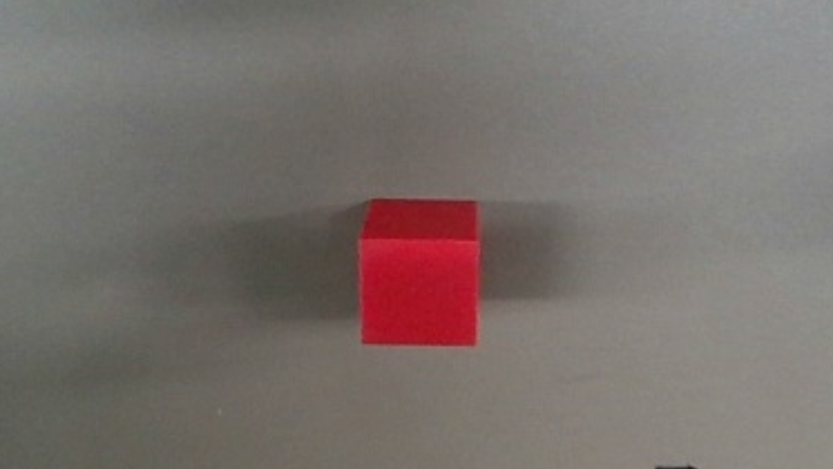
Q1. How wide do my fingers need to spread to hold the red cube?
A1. 1.4 inches

